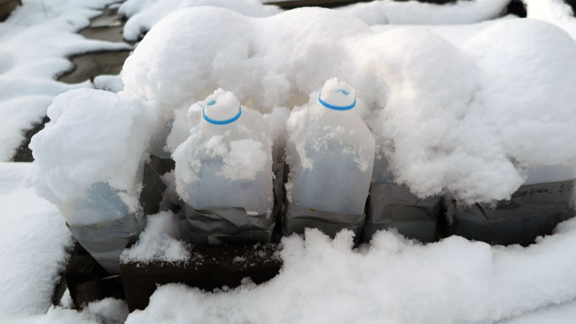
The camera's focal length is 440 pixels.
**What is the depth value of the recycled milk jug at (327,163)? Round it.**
26 inches.

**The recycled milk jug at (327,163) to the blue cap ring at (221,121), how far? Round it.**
7 inches.

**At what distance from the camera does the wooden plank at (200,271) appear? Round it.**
27 inches.

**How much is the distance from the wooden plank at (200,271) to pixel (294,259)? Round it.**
6 inches.

